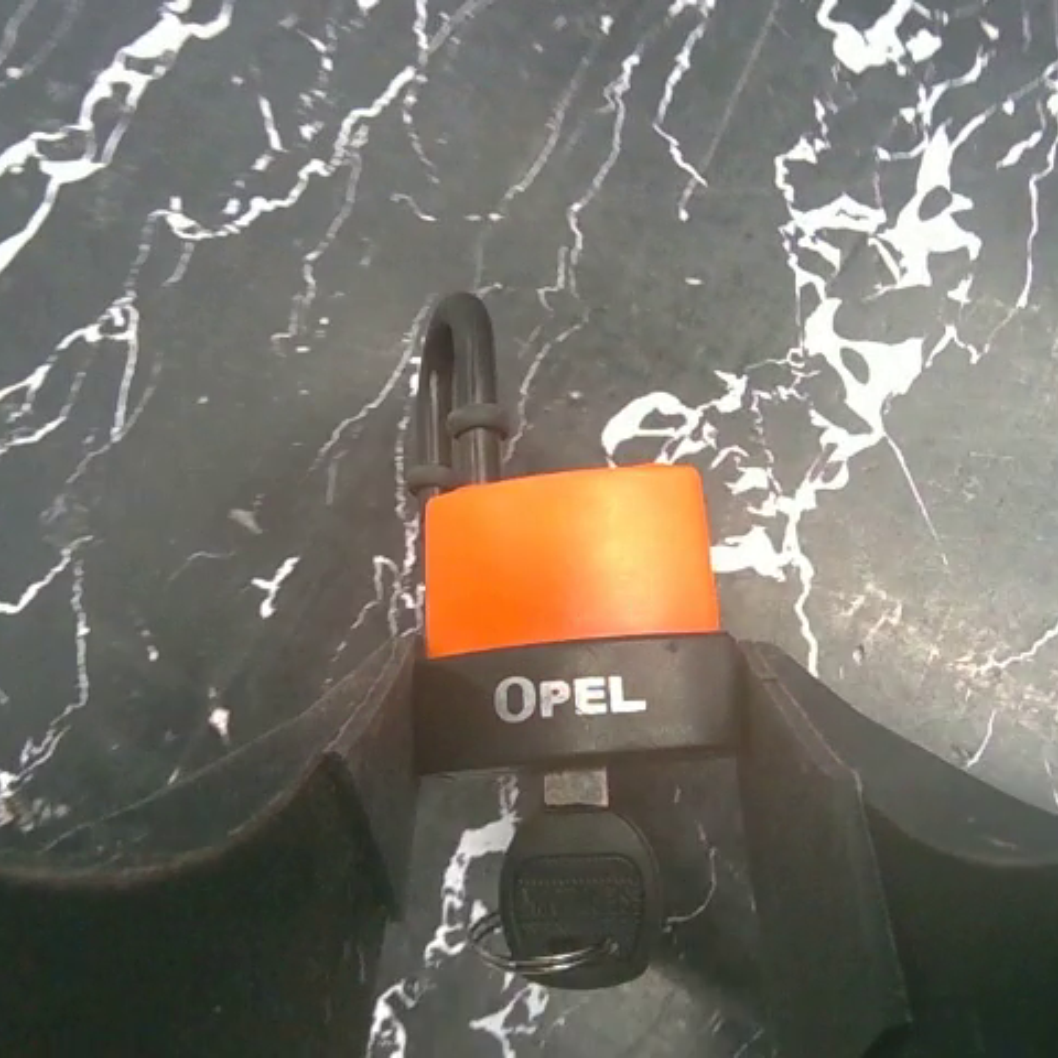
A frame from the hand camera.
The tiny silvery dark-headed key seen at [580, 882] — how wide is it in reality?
0.9 inches

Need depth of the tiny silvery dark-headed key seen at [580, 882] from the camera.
5.2 inches

